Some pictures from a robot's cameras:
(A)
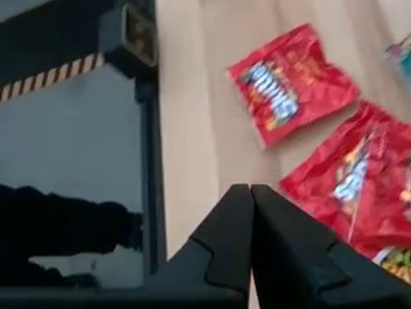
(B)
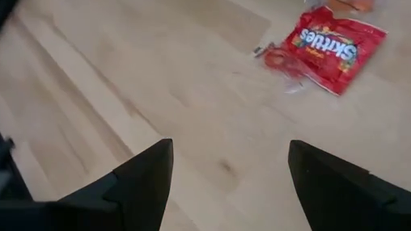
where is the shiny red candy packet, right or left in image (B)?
Right.
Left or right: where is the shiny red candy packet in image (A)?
Right.
